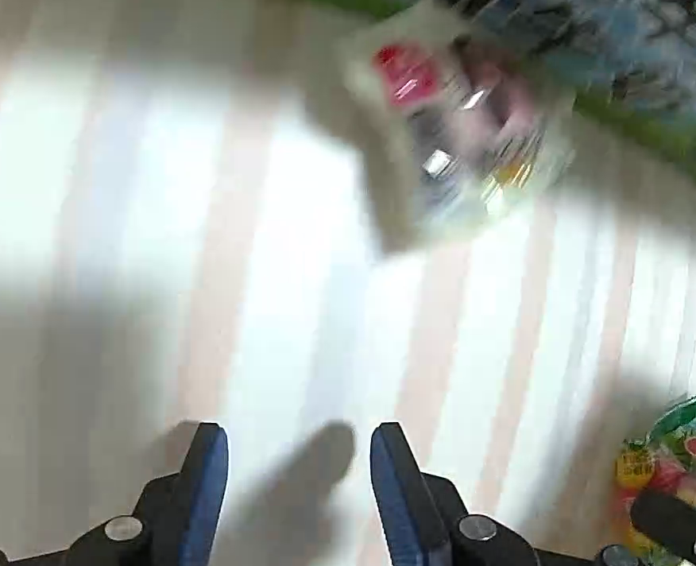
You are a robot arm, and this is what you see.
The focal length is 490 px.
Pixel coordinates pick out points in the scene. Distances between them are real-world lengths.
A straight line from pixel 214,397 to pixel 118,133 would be 0.080 m long.
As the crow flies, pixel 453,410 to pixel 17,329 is 0.136 m.
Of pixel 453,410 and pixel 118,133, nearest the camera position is pixel 118,133.
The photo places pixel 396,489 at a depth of 0.092 m.
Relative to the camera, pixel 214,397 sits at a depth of 0.131 m.
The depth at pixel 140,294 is 0.124 m.
